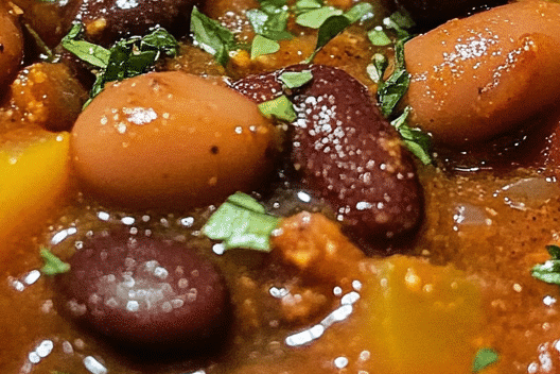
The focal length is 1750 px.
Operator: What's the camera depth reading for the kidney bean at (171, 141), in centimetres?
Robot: 12.6
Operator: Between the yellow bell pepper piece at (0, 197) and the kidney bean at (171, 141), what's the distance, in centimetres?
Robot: 1.4
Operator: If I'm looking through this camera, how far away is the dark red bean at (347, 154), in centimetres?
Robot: 12.8
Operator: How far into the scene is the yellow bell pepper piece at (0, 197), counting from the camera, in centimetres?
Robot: 12.9
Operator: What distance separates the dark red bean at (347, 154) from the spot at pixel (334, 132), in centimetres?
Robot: 0.2
